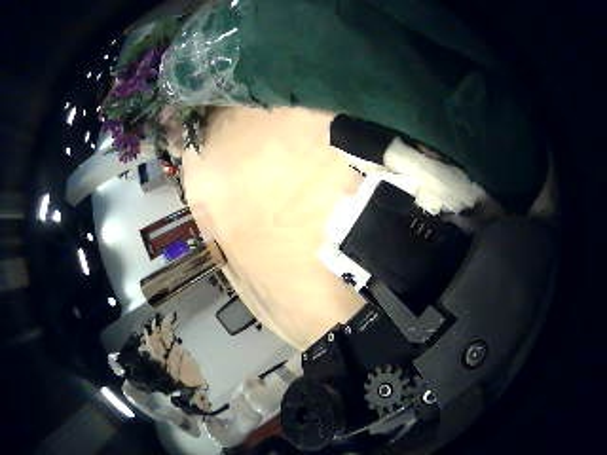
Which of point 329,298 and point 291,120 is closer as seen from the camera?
point 291,120

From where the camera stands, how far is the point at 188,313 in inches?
68.05

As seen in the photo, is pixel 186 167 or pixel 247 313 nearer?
pixel 186 167

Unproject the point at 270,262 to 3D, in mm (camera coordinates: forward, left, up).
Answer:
(182, 38, -50)

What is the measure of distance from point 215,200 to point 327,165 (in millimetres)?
239

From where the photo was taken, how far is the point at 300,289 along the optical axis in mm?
158

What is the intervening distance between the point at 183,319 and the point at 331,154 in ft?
9.739

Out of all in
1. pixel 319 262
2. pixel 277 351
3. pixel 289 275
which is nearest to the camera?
pixel 319 262

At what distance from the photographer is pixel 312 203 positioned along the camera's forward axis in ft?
0.312

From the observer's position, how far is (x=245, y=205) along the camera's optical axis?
16.3 centimetres

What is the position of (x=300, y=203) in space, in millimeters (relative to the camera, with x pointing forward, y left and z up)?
(102, -1, 15)

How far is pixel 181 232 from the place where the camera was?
10.357 feet

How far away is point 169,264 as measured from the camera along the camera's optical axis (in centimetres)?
31.3

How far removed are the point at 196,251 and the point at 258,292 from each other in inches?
9.35

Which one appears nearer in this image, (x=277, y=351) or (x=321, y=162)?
(x=321, y=162)

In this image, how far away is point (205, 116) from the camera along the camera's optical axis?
15.0 centimetres

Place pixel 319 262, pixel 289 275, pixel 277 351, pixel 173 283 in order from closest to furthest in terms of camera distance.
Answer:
1. pixel 319 262
2. pixel 289 275
3. pixel 173 283
4. pixel 277 351

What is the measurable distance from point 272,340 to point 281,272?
2.226 metres

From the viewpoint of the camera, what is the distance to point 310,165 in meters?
0.083

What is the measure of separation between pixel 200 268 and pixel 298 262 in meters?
0.375

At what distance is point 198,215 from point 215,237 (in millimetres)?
178

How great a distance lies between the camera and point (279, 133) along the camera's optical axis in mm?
87

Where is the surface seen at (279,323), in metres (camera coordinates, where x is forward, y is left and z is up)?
(0.334, 0.052, -0.264)
